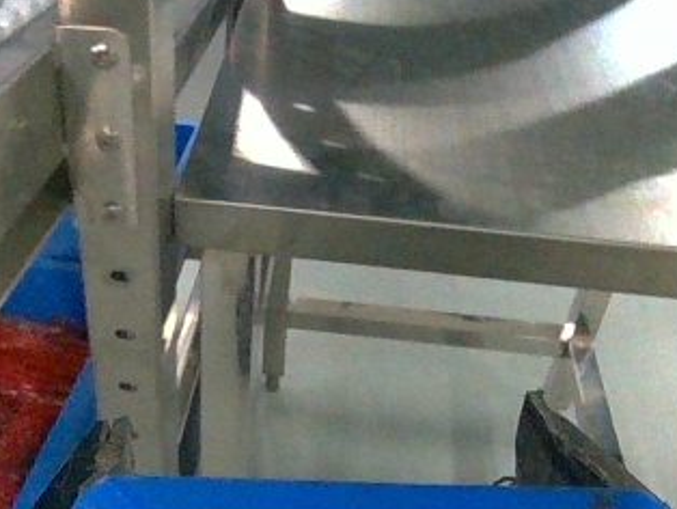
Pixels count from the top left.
i need the depth for the point at (48, 93)
Answer: 0.426 m.
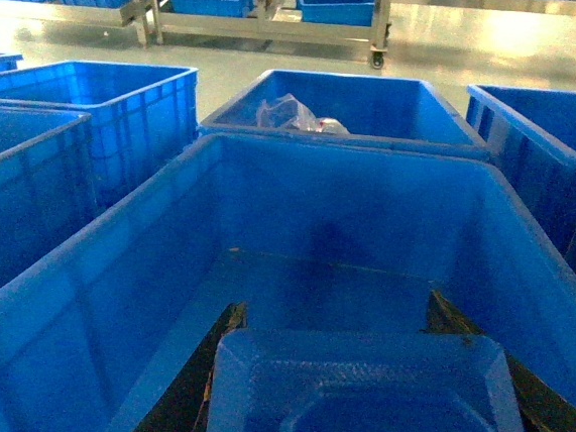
i need the depth for the open blue bin near (87, 276)
Answer: 0.263 m.
